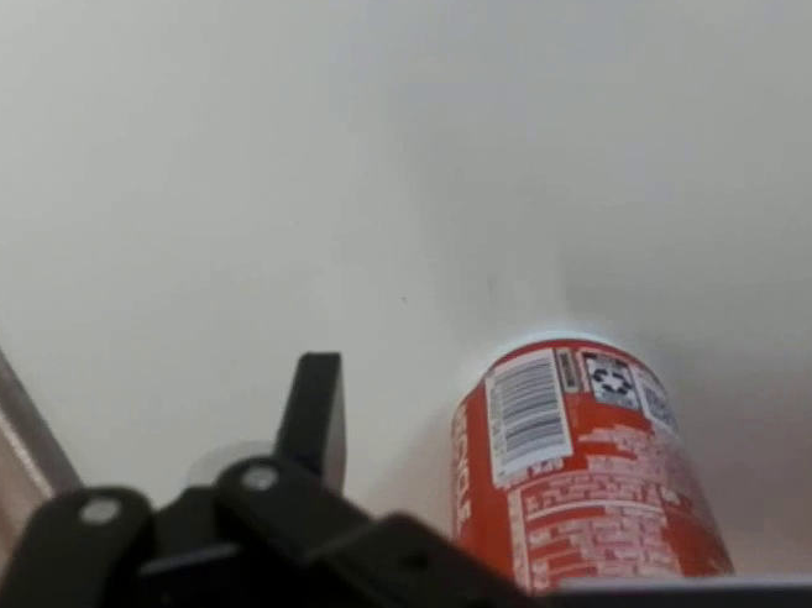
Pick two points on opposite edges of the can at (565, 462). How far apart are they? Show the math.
Real size ≈ 5.2 cm
Endpoints: (451, 472), (685, 453)
Size in the image = sqrt((685 - 451)^2 + (472 - 453)^2) = 235 px
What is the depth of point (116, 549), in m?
0.101
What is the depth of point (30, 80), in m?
0.201
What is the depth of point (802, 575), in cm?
26.5
